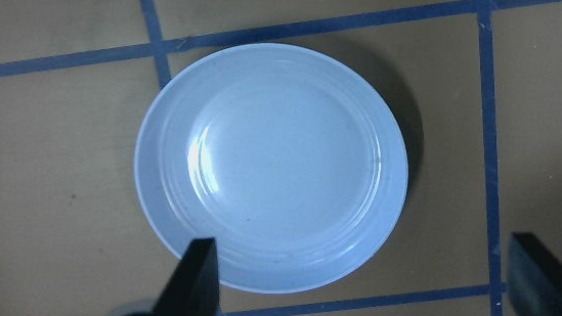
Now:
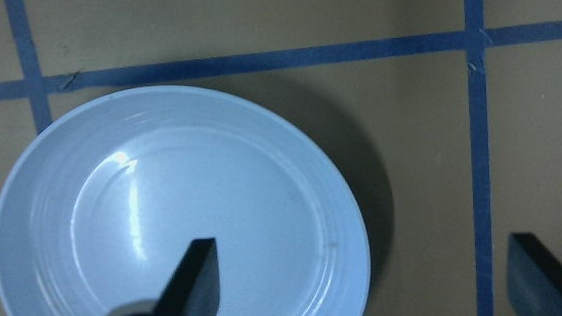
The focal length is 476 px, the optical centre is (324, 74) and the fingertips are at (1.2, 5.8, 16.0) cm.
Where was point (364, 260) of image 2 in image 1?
[403, 169]
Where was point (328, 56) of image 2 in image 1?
[374, 20]
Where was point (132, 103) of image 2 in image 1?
[232, 58]
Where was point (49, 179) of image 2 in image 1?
[172, 116]
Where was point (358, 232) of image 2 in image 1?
[399, 149]
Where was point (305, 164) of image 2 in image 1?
[360, 99]
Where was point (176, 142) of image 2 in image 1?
[263, 86]
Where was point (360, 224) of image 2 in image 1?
[401, 143]
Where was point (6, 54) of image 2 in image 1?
[136, 24]
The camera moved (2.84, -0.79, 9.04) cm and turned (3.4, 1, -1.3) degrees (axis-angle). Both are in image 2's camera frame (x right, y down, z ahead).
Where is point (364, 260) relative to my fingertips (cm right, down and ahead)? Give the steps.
In image 1: (403, 169)
Lens distortion: small
Corrected for the turn = (403, 169) rotated by (-3.4, -1, 1.3) degrees = (393, 200)
Parallax in y = 200 − 260 = -60 px
Pixels from centre = 200 − 74 = 126 px
Depth = (focal length × move down − pixels from centre × move ahead) / parallax = (476 × (-0.79) − 126 × 9.04) / (-60) = (-376.04 − 1139.04) / (-60) = -1515.08 / (-60) = 25.3 cm
Right of the camera = (x − centre x) × depth / focal length = (364 − 324) × 25.3 / 476 = 2.1 cm
Down from the camera = (y − centre y) × depth / focal length = (260 − 74) × 25.3 / 476 = 9.9 cm
Offset = (right, down, depth) − fingertips = (2.1, 9.9, 25.3) − (1.2, 5.8, 16.0) = (0.9, 4.1, 9.3) cm
Between the fingers? no
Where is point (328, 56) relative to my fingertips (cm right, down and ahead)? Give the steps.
In image 1: (374, 20)
Lens distortion: small
Corrected for the turn = (374, 20) rotated by (-3.4, -1, 1.3) degrees = (366, 50)
Parallax in x = 366 − 328 = 38 px
Pixels from centre = 366 − 324 = 42 px
Depth = (focal length × move right − pixels from centre × move ahead) / parallax = (476 × 2.84 − 42 × 9.04) / 38 = (1351.84 − 379.68) / 38 = 972.16 / 38 = 25.6 cm
Right of the camera = (x − centre x) × depth / focal length = (328 − 324) × 25.6 / 476 = 0.2 cm
Down from the camera = (y − centre y) × depth / focal length = (56 − 74) × 25.6 / 476 = -1.0 cm
Offset = (right, down, depth) − fingertips = (0.2, -1.0, 25.6) − (1.2, 5.8, 16.0) = (-1.0, -6.8, 9.6) cm
Between the fingers? no
